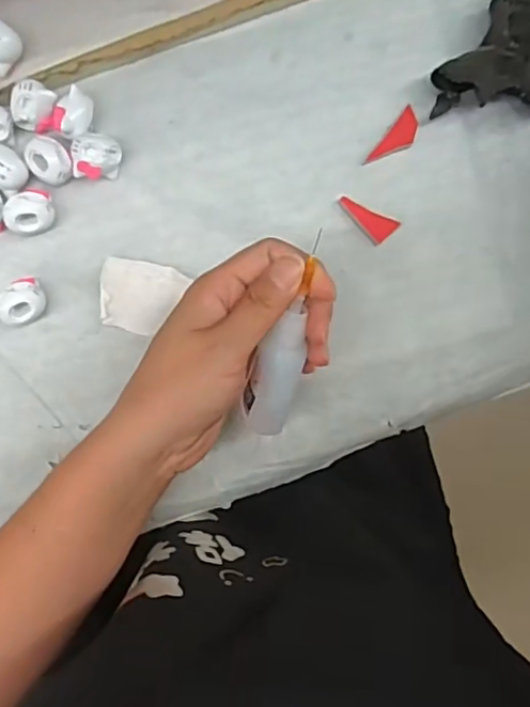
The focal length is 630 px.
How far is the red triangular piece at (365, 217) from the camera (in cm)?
34.3
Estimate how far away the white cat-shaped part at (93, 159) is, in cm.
33.1
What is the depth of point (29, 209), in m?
0.324
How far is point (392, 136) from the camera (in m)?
0.341
